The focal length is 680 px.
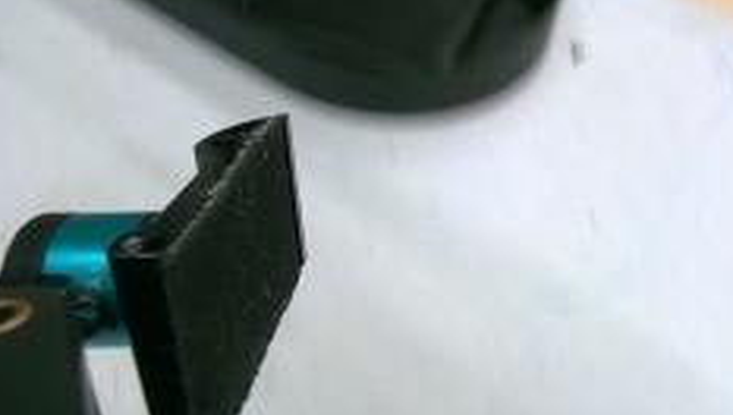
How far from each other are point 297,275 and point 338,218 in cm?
13.4

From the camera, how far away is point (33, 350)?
0.232 feet

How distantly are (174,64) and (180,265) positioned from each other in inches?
9.23

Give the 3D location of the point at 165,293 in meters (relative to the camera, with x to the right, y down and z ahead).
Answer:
(-0.021, 0.009, 0.078)

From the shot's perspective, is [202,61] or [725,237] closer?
[725,237]

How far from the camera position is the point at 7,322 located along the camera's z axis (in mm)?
76

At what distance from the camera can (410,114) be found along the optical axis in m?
0.276

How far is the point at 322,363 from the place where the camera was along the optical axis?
0.710 feet

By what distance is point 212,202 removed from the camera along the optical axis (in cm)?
8.7

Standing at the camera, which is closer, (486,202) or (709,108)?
(486,202)

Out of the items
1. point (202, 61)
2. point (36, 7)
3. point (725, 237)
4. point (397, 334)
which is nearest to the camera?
point (397, 334)

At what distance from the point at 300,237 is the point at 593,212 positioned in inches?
6.37

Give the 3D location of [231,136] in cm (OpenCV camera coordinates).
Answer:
(-1.9, -1.0, 10.5)

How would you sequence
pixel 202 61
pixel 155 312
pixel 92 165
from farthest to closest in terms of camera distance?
pixel 202 61
pixel 92 165
pixel 155 312

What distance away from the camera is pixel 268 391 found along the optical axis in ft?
0.695

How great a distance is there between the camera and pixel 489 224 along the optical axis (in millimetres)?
246

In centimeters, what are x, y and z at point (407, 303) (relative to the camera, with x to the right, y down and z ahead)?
(1.4, 3.2, 22.8)

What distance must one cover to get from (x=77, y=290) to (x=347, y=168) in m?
0.179

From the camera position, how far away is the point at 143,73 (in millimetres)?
294

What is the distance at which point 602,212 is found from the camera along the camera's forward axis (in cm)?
24.9

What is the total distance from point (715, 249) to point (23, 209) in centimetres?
24.6

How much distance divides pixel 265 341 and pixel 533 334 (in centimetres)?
13.9

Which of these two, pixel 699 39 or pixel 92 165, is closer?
pixel 92 165
